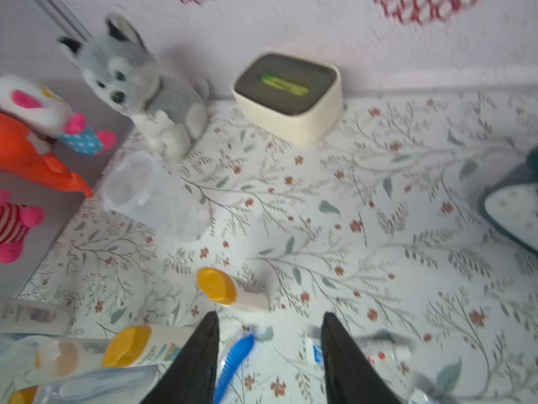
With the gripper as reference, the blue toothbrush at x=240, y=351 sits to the left.
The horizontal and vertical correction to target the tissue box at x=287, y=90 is 3 cm right and 7 cm up.
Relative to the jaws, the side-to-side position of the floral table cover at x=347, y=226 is 11 cm right.
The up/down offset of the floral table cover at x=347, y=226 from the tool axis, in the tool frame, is 8 cm down.
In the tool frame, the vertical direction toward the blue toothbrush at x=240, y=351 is down.
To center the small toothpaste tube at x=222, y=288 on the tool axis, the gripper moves 4 cm left and 7 cm down.
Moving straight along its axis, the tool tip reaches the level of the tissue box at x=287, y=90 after 35 cm.
